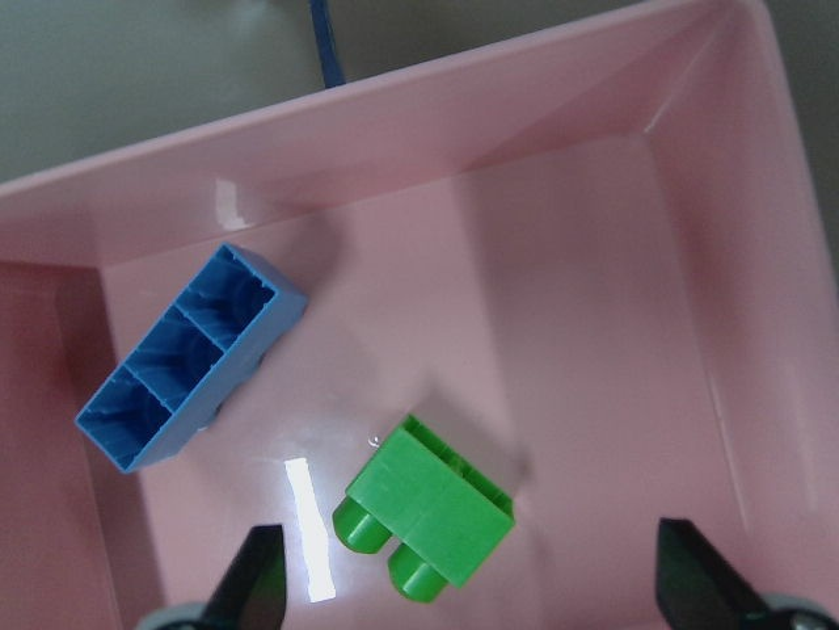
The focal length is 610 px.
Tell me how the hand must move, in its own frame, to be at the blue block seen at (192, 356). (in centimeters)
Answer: 11.9 centimetres to the left, 2.8 centimetres up and 12.4 centimetres forward.
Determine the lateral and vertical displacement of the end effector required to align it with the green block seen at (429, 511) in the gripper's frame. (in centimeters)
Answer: 1.0 centimetres to the left and 3.5 centimetres down.
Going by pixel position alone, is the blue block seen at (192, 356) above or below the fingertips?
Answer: Above.
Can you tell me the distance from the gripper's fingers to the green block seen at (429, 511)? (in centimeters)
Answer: 10.5 centimetres.
